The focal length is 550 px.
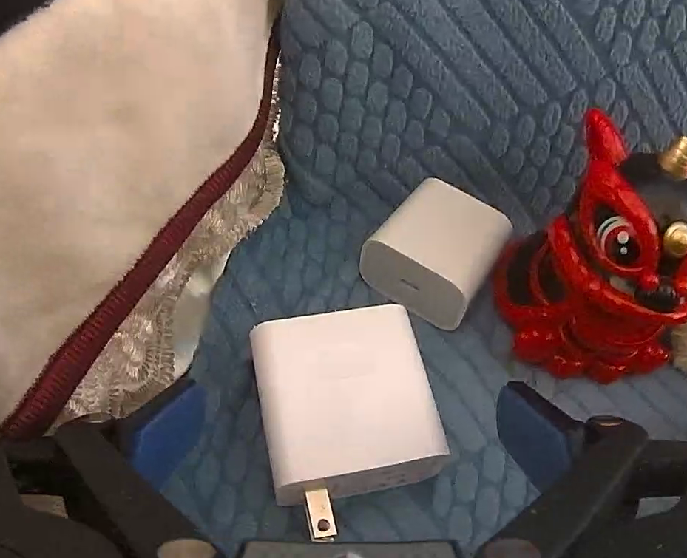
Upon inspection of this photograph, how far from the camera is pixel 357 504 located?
0.16 meters

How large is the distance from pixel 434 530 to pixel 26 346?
0.414ft

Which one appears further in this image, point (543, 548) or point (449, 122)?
point (449, 122)

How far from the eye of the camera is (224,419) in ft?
0.57

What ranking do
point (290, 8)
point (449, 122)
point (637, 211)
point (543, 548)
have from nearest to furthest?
point (543, 548), point (637, 211), point (290, 8), point (449, 122)

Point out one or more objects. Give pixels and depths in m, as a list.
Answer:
- smaller white charger cube [438, 251]: 0.193 m
- flat white charger [349, 403]: 0.160 m
- red lion figurine [611, 270]: 0.155 m

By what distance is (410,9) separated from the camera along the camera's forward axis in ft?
0.55

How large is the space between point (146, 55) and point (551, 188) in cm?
16.8

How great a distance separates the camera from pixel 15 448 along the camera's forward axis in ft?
0.27

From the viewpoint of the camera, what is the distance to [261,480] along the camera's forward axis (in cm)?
16.4

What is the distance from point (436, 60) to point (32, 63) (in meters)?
0.14

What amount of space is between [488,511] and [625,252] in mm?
91

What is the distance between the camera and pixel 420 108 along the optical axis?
0.20 meters

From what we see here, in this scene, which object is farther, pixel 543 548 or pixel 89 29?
pixel 89 29

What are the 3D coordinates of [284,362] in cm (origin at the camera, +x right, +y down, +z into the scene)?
(-1.8, 2.5, 16.5)

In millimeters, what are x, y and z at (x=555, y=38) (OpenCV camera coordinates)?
(72, -82, 169)

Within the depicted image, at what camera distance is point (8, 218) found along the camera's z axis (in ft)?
0.28

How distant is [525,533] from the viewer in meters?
0.07
